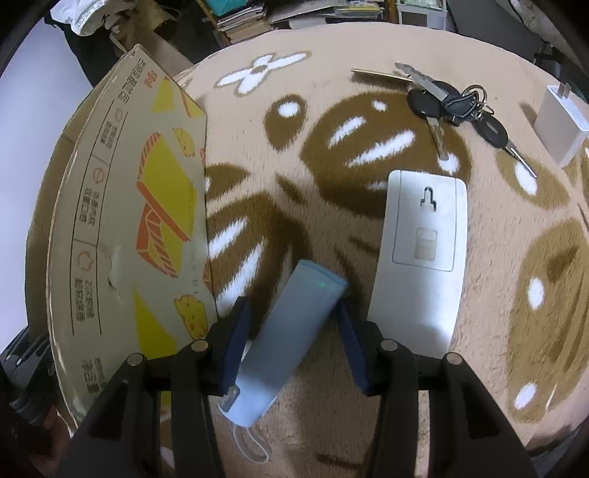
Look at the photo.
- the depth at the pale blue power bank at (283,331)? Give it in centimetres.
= 10.6
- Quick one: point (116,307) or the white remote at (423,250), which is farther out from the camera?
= white remote at (423,250)
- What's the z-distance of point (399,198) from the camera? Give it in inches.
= 4.6
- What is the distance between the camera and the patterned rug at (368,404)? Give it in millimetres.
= 102
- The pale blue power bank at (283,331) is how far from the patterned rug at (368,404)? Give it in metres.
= 0.069
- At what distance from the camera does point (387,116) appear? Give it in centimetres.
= 13.6
